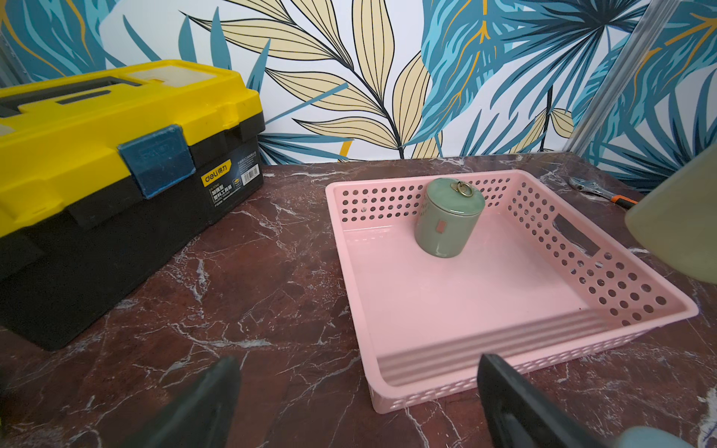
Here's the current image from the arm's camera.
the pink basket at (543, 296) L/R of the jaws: Right
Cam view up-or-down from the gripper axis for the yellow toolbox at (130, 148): Up
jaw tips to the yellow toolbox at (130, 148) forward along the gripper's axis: 188 mm
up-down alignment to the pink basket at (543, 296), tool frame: 151 mm down
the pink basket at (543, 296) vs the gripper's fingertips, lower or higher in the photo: Higher
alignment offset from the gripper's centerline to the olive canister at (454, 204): 126 mm right; 41 mm down
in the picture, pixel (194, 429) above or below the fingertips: Below
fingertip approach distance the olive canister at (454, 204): 241 mm
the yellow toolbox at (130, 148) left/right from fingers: 223 mm left
